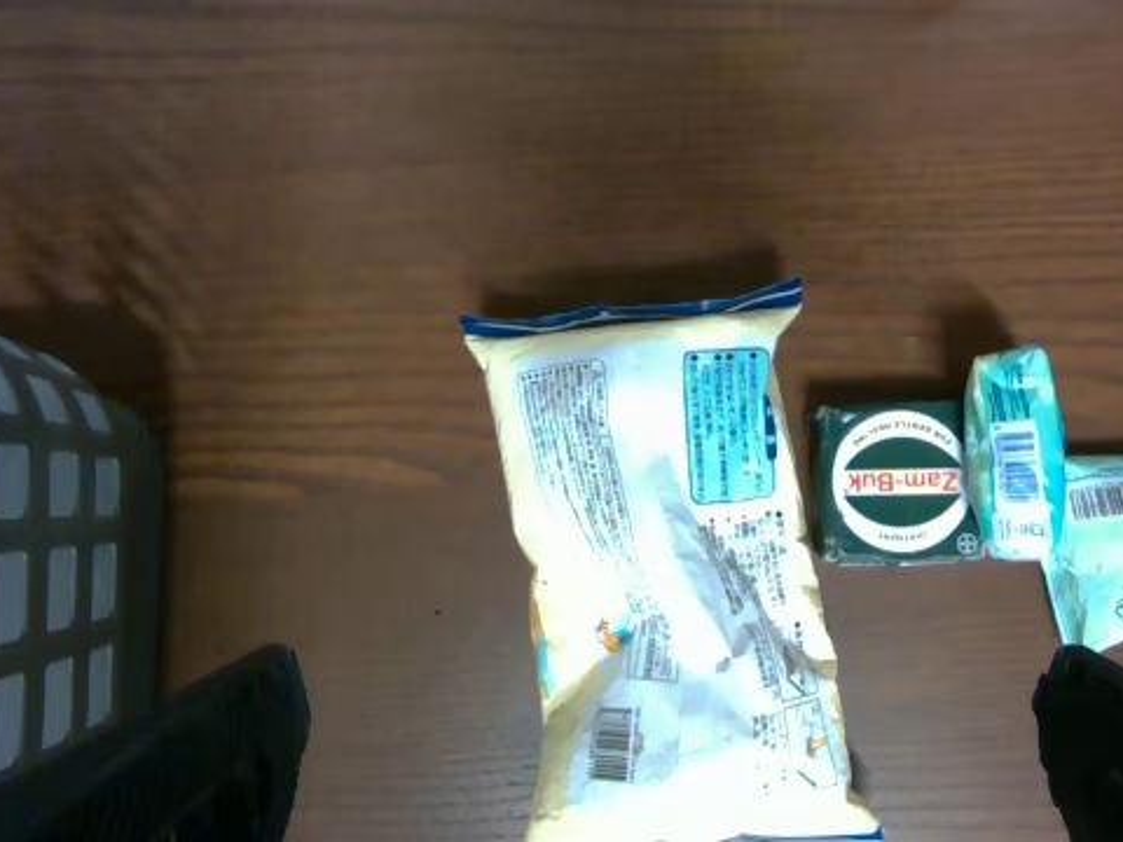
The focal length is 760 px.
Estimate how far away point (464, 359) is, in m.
0.329
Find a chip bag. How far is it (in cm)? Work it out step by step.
Location: (672, 583)
Edges: (533, 597), (814, 560)
Size in pixels = √((814 − 533)² + (597 − 560)²) = 283 px
Physical size ≈ 11.1 cm
Depth = focal length × physical size / size in pixels = 760 × 11.1 / 283 = 29.8 cm
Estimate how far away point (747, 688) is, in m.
0.272
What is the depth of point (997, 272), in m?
0.333
